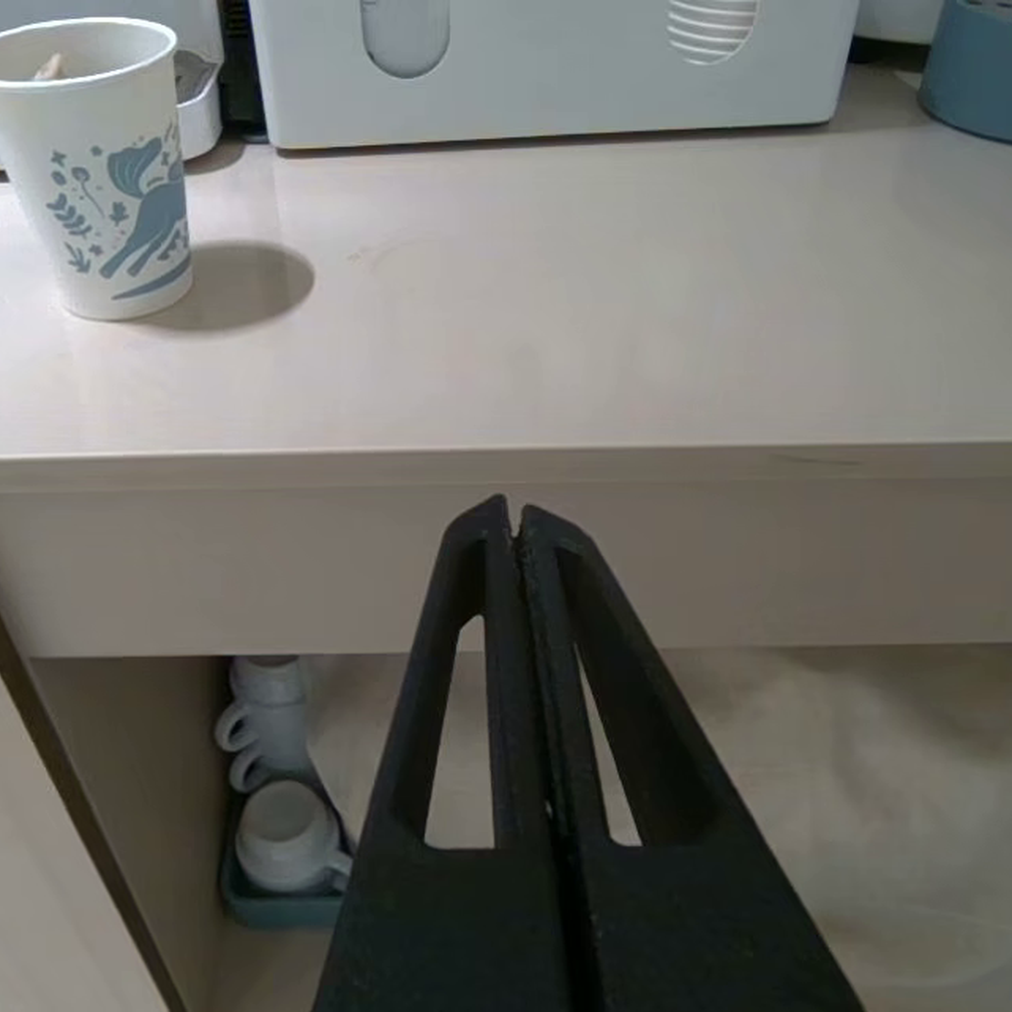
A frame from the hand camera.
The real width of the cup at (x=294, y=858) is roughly 8 cm.
